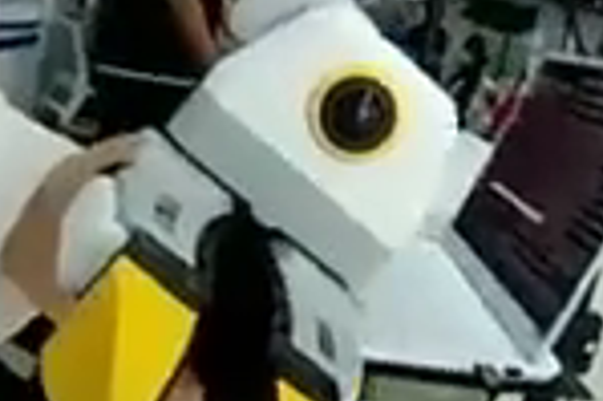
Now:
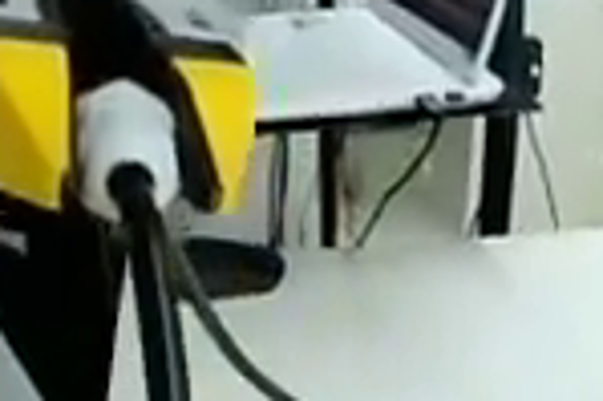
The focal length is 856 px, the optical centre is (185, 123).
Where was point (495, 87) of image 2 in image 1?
[553, 368]
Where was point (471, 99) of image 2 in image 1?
[528, 377]
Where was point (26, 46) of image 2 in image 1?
moved
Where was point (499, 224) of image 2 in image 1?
out of view
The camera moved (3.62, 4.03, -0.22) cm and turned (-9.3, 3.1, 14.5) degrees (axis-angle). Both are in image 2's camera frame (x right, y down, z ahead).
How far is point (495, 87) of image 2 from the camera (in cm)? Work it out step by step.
In image 1: (553, 368)
Lens distortion: too large to triangulate
Estimated depth ≈ 63.0 cm
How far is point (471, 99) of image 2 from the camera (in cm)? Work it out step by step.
In image 1: (528, 377)
Lens distortion: too large to triangulate
Estimated depth ≈ 62.4 cm
